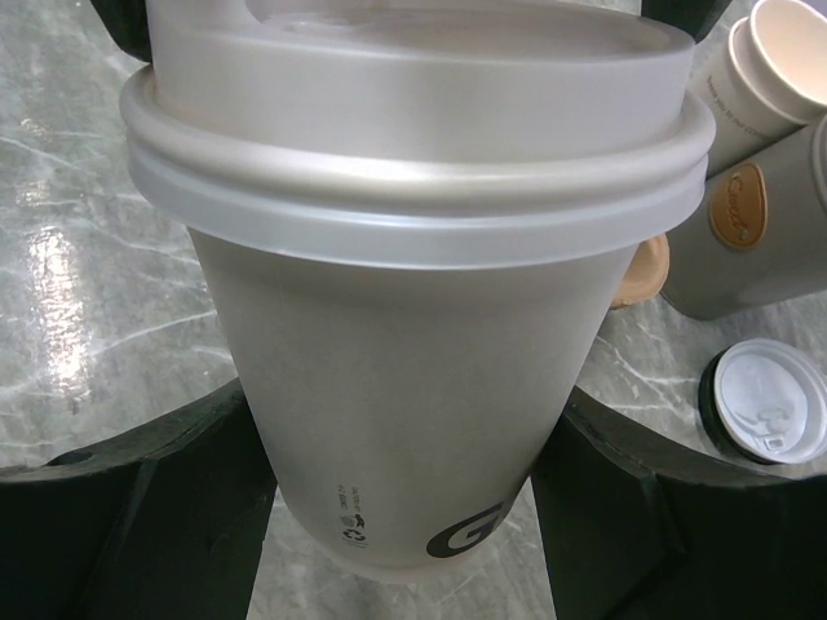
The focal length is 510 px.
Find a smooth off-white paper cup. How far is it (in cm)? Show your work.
Pixel: (763, 84)
Edges: (732, 29), (788, 134)
Size in pixels = √((788 - 732)² + (134 - 29)²) = 119 px
Physical size ≈ 7.7 cm
Distance = focal length · physical size / size in pixels = 510 · 7.7 / 119 = 33.0 cm
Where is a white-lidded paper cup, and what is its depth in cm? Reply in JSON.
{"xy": [418, 194], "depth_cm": 4.9}
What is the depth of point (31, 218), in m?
0.27
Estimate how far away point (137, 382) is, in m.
0.27
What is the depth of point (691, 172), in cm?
6.3
